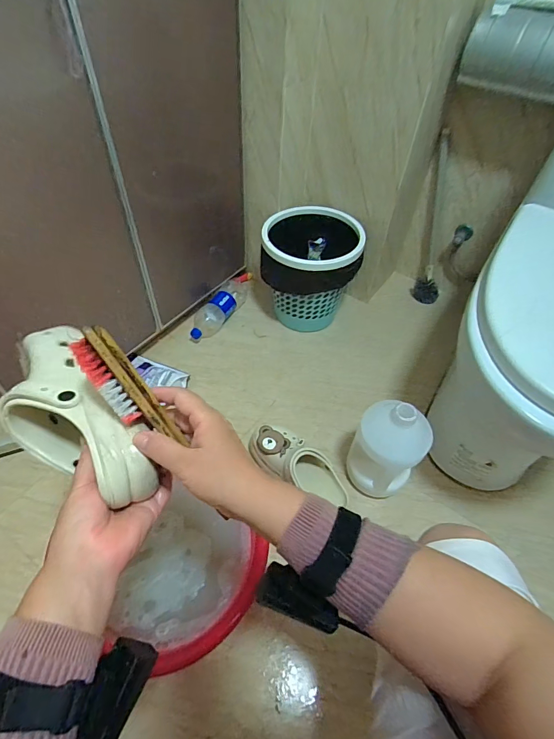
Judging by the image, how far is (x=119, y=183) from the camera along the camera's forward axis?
72.8 centimetres

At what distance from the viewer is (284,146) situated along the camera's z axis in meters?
0.912

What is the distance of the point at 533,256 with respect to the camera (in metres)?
0.745

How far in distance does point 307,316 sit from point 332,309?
7.5cm

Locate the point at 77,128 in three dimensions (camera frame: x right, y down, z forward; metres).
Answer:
(-0.335, -0.404, 0.630)

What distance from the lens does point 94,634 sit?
283 mm

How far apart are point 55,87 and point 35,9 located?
8.9cm

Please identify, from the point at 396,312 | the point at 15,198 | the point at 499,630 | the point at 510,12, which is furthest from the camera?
the point at 396,312

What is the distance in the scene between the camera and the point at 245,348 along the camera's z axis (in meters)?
1.083

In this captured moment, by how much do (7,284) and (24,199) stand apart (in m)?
0.150

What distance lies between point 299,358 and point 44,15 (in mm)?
806

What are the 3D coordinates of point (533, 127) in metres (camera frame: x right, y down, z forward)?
(0.560, -0.530, 0.823)

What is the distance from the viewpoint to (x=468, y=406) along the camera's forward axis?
2.451ft

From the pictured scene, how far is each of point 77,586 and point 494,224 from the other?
3.779 feet

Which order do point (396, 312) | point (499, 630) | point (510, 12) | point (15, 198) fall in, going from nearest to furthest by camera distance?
point (499, 630), point (15, 198), point (510, 12), point (396, 312)

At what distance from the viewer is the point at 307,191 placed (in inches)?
42.38

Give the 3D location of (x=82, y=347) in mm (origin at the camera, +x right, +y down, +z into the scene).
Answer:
(-164, -18, 317)

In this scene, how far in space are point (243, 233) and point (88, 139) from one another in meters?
0.526

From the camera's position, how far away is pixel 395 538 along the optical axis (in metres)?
0.300

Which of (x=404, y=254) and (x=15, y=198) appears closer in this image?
(x=15, y=198)

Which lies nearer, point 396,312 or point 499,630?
point 499,630

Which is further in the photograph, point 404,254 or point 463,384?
point 404,254

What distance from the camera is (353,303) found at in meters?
1.167
